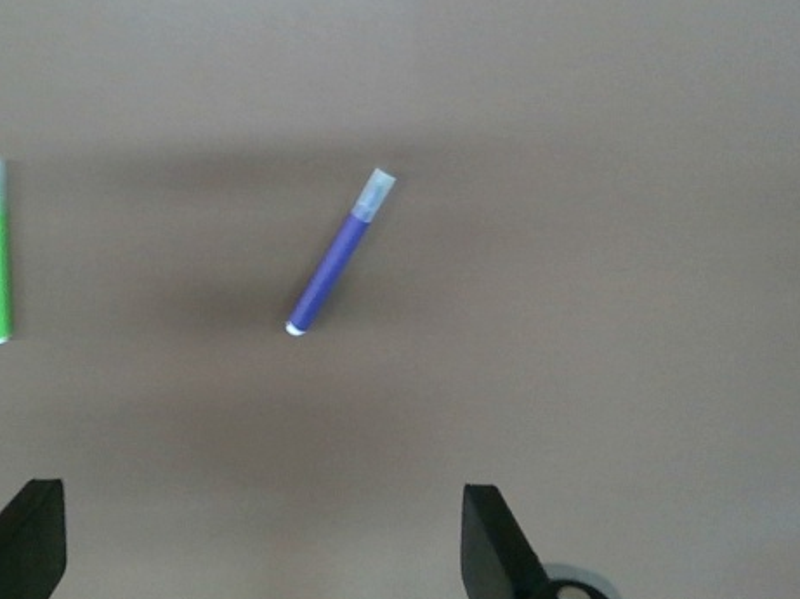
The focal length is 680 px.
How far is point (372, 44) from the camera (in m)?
0.428
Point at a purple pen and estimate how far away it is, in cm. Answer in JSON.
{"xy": [379, 184], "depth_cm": 45.5}
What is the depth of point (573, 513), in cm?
54.5
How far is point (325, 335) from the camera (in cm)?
48.9
